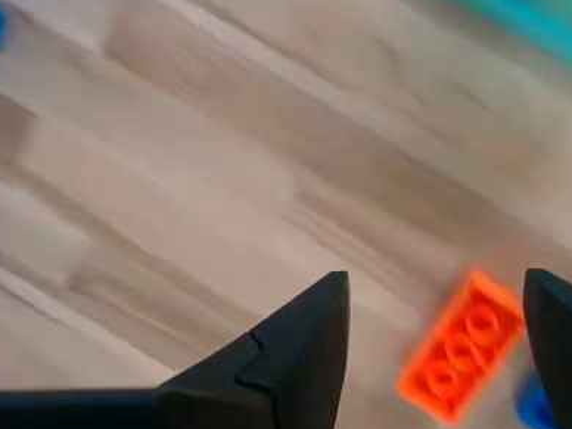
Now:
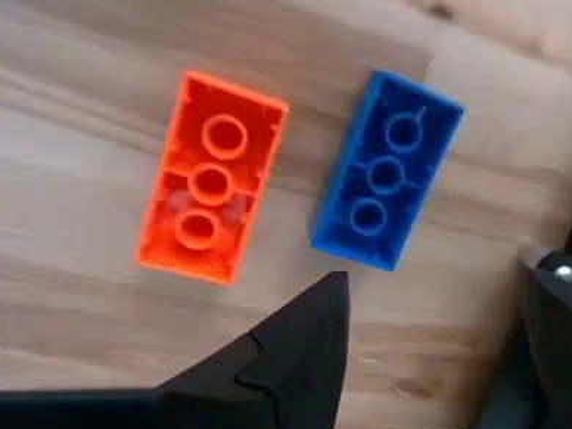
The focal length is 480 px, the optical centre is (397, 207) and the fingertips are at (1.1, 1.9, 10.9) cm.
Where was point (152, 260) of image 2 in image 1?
[408, 393]
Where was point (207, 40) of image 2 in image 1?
[482, 248]
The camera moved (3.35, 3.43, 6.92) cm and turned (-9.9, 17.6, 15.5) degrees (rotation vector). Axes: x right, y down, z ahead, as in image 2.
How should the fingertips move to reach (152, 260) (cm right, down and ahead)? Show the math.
In image 1: (408, 393)
Lens distortion: small
Without the rotation = (408, 393) rotated by (9.9, -17.6, -15.5) degrees = (300, 317)
Disparity in x = 300 − 152 = 148 px
Pixels from centre = 300 − 397 = -97 px
Depth = (focal length × move right − pixels from centre × move ahead) ÷ disparity = (480 × 3.35 − (-97) × 6.92) ÷ 148 = (1608 − (-671.24)) ÷ 148 = 2279.24 ÷ 148 = 15.4 cm
Right of the camera = (x − centre x) × depth ÷ focal length = (152 − 397) × 15.4 ÷ 480 = -7.9 cm
Down from the camera = (y − centre y) × depth ÷ focal length = (260 − 207) × 15.4 ÷ 480 = 1.7 cm
Offset = (right, down, depth) − fingertips = (-7.9, 1.7, 15.4) − (1.1, 1.9, 10.9) = (-9.0, -0.2, 4.5) cm
Is that point where the fingertips would close? no
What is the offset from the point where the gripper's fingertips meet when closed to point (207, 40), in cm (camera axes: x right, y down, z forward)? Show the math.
In image 1: (482, 248)
Lens distortion: small
Without the rotation = (482, 248) rotated by (9.9, -17.6, -15.5) degrees = (331, 161)
Disparity in x = 331 − 207 = 124 px
Pixels from centre = 331 − 397 = -66 px
Depth = (focal length × move right − pixels from centre × move ahead) ÷ disparity = (480 × 3.35 − (-66) × 6.92) ÷ 124 = (1608 − (-456.72)) ÷ 124 = 2064.72 ÷ 124 = 16.7 cm
Right of the camera = (x − centre x) × depth ÷ focal length = (207 − 397) × 16.7 ÷ 480 = -6.6 cm
Down from the camera = (y − centre y) × depth ÷ focal length = (40 − 207) × 16.7 ÷ 480 = -5.8 cm
Offset = (right, down, depth) − fingertips = (-6.6, -5.8, 16.7) − (1.1, 1.9, 10.9) = (-7.7, -7.7, 5.8) cm
Is that point where the fingertips would close? no
